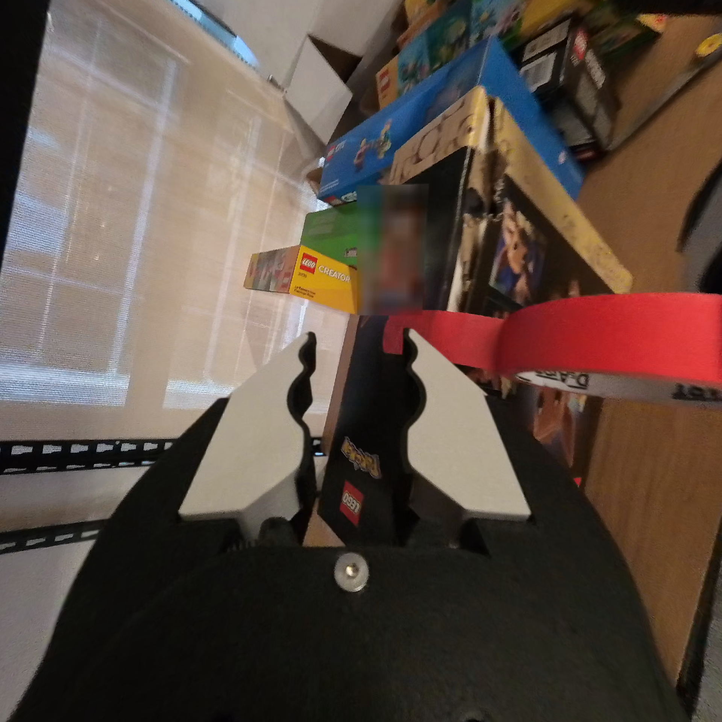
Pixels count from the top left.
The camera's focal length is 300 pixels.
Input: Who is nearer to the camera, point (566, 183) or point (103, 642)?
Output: point (103, 642)
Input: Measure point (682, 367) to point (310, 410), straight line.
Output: around 0.66 m
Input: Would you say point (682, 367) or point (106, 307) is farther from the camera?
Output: point (106, 307)
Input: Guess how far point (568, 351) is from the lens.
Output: around 0.11 m
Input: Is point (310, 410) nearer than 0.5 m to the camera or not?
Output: nope
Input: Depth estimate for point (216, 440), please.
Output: around 0.08 m
